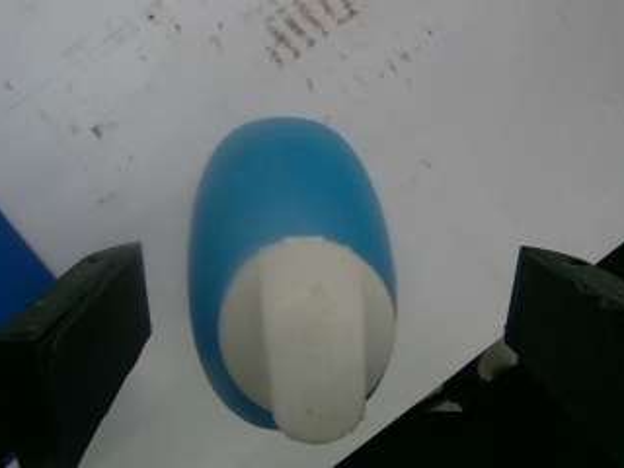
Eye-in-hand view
How wide does the white cap measure, in cm? Just the number. Answer: 3.2
Calculate the distance from the white cap at column 307, row 314 to the bottle at column 293, row 270. (in cm) Just the number. Answer: 0.9
Find the depth of the bottle. (in cm) Just the number. Answer: 7.6
